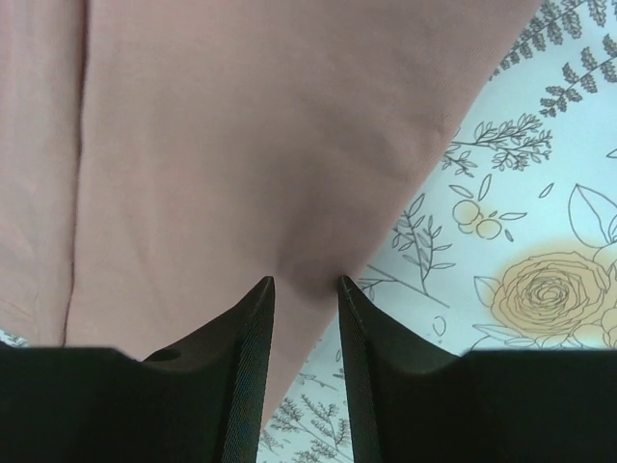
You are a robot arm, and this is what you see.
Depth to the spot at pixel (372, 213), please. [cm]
Close to 13.6 cm.

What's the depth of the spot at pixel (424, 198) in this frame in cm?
Around 13.4 cm.

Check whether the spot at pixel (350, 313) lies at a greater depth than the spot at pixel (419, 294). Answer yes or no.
no

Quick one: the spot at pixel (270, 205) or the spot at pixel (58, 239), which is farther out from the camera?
The spot at pixel (58, 239), it's more distant.

